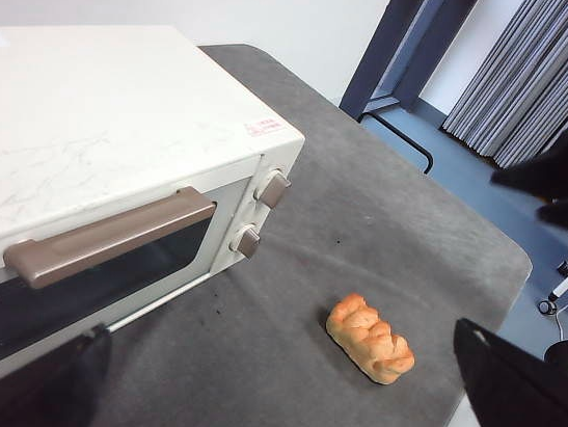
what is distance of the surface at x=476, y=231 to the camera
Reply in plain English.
The camera is separated from the surface at x=476, y=231 by 90 centimeters.
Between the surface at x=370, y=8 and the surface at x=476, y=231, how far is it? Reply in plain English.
The distance of the surface at x=476, y=231 from the surface at x=370, y=8 is about 91 centimeters.
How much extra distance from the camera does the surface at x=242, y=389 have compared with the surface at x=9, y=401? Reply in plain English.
The additional distance from the camera to the surface at x=242, y=389, beyond the surface at x=9, y=401, is 37 centimeters.
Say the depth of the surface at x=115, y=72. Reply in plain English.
In this image, the depth of the surface at x=115, y=72 is roughly 40 centimeters.
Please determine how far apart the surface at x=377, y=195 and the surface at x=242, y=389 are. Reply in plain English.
From the surface at x=377, y=195 to the surface at x=242, y=389 it is 49 centimeters.
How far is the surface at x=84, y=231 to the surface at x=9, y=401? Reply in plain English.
Going straight from the surface at x=84, y=231 to the surface at x=9, y=401 covers 21 centimeters.
